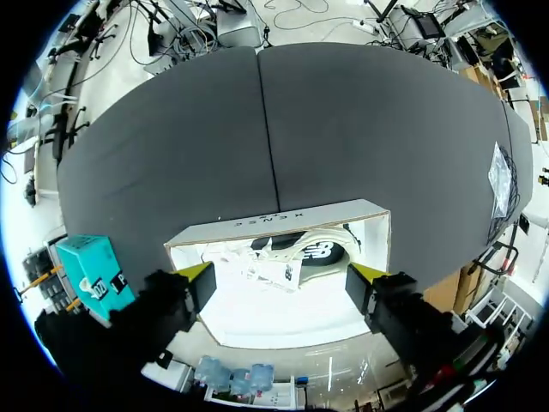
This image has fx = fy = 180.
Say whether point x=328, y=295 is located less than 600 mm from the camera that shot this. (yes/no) yes
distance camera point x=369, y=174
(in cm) 32.8 cm
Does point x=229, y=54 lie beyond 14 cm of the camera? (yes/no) yes
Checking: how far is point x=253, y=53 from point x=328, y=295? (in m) 0.563 m
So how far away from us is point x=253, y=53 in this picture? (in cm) 28.7 cm
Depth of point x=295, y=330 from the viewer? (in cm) 35.8 cm
